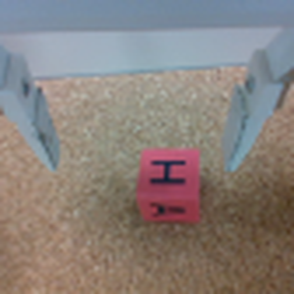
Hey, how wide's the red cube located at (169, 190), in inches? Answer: About 1.3 inches, judging by the image.
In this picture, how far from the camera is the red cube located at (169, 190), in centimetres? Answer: Maybe 20.6 centimetres.
